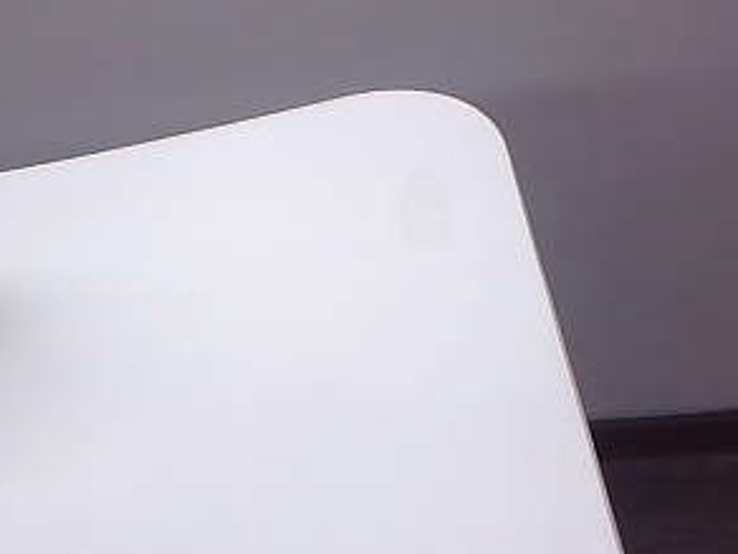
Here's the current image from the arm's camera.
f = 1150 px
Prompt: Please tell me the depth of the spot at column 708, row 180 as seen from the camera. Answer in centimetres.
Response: about 95.5 centimetres

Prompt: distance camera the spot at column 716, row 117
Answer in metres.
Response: about 0.910 metres

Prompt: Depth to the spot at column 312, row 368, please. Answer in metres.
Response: about 0.382 metres

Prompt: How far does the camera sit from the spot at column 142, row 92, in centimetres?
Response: about 85.0 centimetres

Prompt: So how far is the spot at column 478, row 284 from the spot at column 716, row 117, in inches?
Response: about 22.6 inches

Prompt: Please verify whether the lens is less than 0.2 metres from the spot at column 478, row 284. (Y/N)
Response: N

